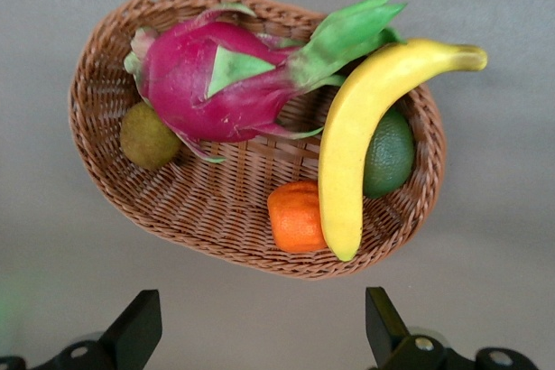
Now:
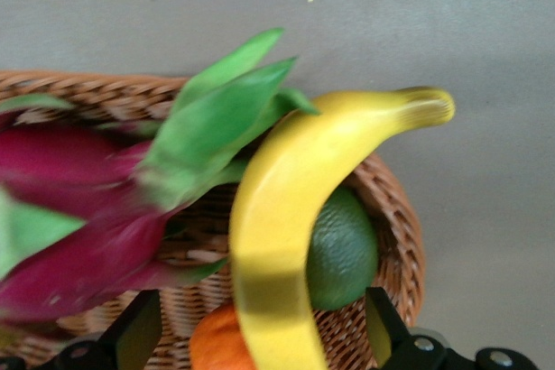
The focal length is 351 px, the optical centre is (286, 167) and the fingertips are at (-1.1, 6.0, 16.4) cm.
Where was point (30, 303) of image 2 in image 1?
[213, 118]
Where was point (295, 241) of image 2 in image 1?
[370, 121]
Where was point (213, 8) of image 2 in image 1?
out of view
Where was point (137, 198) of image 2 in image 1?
[286, 74]
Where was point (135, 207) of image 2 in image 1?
[283, 80]
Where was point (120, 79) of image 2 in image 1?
[282, 7]
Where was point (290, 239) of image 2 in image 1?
[367, 119]
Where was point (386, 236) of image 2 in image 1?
[421, 155]
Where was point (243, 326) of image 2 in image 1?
[322, 167]
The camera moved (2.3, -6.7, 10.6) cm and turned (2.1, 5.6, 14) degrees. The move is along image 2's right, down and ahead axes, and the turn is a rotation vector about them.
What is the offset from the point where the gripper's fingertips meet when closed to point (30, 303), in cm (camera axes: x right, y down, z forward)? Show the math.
Match in image 1: (213, 118)
Lens distortion: small
Corrected for the turn = (213, 118) rotated by (-2.1, -5.6, -14) degrees = (169, 154)
Shift in y = 154 - 303 = -149 px
Pixels from centre = 154 - 167 = -13 px
Depth = (focal length * move down - pixels from centre * move ahead) / shift = (351 * (-6.7) - (-13) * 10.6) / (-149) = (-2351.7 - (-137.8)) / (-149) = -2213.9 / (-149) = 14.9 cm
Right of the camera: about -11.1 cm
Down from the camera: about 5.8 cm
From the fingertips = (right, down, depth) - fingertips = (-11.1, 5.8, 14.9) - (-1.1, 6.0, 16.4) = (-10.0, -0.2, -1.5) cm
Between the fingers? no
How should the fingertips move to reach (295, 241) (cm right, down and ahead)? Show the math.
Match in image 1: (370, 121)
Lens distortion: small
Corrected for the turn = (370, 121) rotated by (-2.1, -5.6, -14) degrees = (323, 120)
Shift in y = 120 - 241 = -121 px
Pixels from centre = 120 - 167 = -47 px
Depth = (focal length * move down - pixels from centre * move ahead) / shift = (351 * (-6.7) - (-47) * 10.6) / (-121) = (-2351.7 - (-498.2)) / (-121) = -1853.5 / (-121) = 15.3 cm
Right of the camera = (x - centre x) * depth / focal length = (295 - 286) * 15.3 / 351 = 0.4 cm
Down from the camera = (y - centre y) * depth / focal length = (241 - 167) * 15.3 / 351 = 3.2 cm
From the fingertips = (right, down, depth) - fingertips = (0.4, 3.2, 15.3) - (-1.1, 6.0, 16.4) = (1.5, -2.8, -1.1) cm
Between the fingers? no
